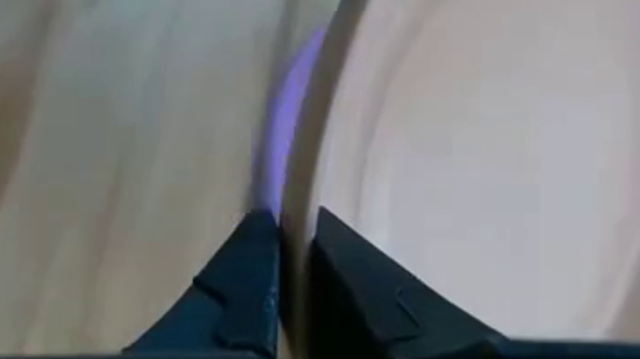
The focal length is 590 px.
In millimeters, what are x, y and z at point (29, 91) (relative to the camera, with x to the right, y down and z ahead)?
(-200, -60, 376)

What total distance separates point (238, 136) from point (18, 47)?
0.176 m

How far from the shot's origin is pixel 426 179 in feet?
0.471

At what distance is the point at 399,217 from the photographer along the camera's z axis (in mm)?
141

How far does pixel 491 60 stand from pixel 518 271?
5.6cm

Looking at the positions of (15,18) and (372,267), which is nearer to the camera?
(372,267)

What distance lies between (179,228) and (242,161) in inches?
2.97

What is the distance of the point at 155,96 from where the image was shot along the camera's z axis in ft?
1.399

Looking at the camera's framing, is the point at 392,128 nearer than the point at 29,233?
Yes

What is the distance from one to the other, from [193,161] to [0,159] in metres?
0.136

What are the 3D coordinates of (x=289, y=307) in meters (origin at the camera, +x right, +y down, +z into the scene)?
(-0.005, 0.021, 0.096)

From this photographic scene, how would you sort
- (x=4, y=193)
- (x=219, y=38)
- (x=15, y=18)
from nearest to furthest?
(x=4, y=193) → (x=15, y=18) → (x=219, y=38)

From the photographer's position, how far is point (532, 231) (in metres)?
0.163

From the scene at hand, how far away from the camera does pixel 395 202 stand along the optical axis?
0.140 m

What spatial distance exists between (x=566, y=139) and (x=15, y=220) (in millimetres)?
325

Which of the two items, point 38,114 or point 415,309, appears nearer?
point 415,309

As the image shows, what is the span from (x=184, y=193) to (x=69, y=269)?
9.8 centimetres

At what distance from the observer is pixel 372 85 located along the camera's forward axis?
0.127m

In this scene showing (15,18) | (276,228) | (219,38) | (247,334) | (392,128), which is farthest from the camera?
(219,38)

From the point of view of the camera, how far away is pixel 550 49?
15.3cm

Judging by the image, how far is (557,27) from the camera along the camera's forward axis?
0.500 ft

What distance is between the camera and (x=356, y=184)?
131mm

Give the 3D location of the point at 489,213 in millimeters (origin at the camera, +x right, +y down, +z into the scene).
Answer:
(41, 8, 155)
